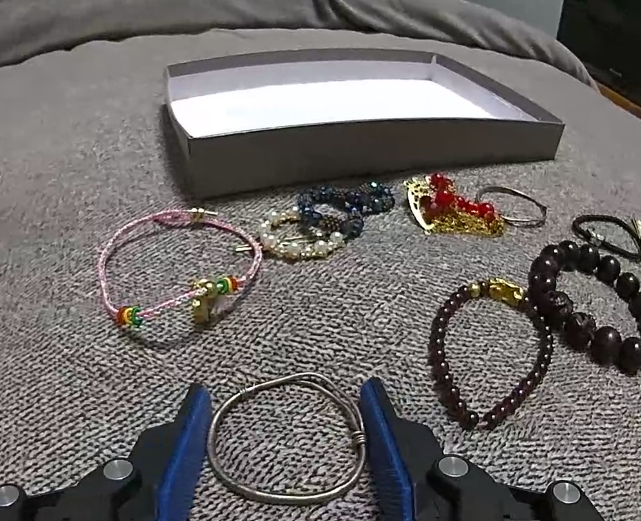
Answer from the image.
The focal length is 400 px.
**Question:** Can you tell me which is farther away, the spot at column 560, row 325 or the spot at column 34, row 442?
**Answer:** Looks like the spot at column 560, row 325.

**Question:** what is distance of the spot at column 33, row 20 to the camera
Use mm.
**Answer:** Roughly 514 mm from the viewpoint.

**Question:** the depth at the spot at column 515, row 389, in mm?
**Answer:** Maybe 122 mm.

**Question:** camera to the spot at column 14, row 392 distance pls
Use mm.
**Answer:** It's 100 mm away.

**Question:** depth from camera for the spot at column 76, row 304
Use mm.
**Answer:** 138 mm, roughly.

